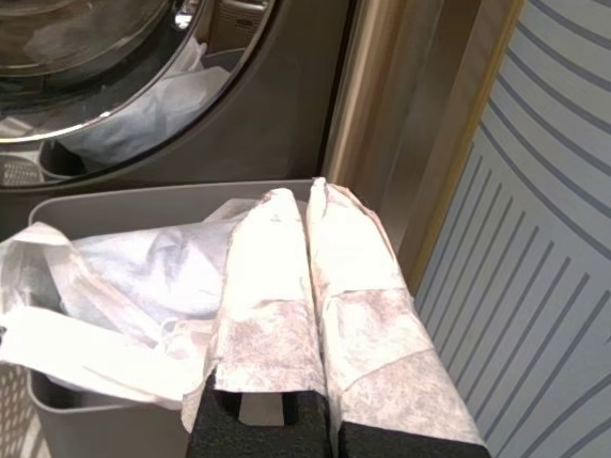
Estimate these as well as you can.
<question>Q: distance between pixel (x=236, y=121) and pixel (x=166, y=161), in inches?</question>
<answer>3.4 inches</answer>
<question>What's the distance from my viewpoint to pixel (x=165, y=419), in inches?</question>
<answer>21.7 inches</answer>
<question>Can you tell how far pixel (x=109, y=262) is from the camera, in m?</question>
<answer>0.600 meters</answer>
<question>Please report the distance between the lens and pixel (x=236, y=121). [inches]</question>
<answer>27.6 inches</answer>
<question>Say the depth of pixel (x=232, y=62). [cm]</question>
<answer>65.1 centimeters</answer>
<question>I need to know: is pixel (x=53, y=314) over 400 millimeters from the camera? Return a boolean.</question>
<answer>true</answer>
